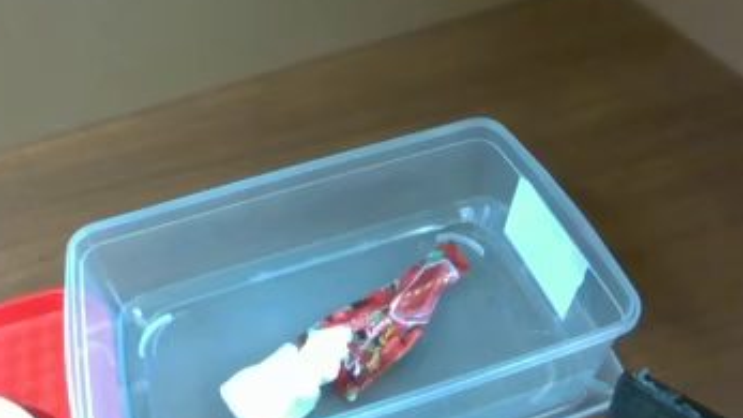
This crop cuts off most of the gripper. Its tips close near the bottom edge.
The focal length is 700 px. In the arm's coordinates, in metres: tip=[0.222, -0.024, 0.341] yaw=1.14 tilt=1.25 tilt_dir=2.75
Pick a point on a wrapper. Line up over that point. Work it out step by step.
Wrapper: pixel (397, 320)
Going straight down, the gripper lands: below the picture
Offset right in the picture ≈ 0.046 m
Offset up in the picture ≈ 0.225 m
Picture right, in the arm's axes = (cos(yaw), sin(yaw)) = (cos(1.14), sin(1.14)) = (0.418, 0.909)
Picture up, in the arm's axes = (-sin(yaw), cos(yaw)) = (-0.909, 0.418)
Move = offset right · picture right + offset up · picture up = 0.046 · (0.418, 0.909) + 0.225 · (-0.909, 0.418) = (-0.185, 0.136) m
New position = tip + move = (0.222, -0.024) + (-0.185, 0.136) = (0.037, 0.112) m
Length of the move = √((-0.185)² + 0.136²) = 0.230 m
Lined up before moving (within 0.02 m)? 0.230 ≥ 0.02, so no
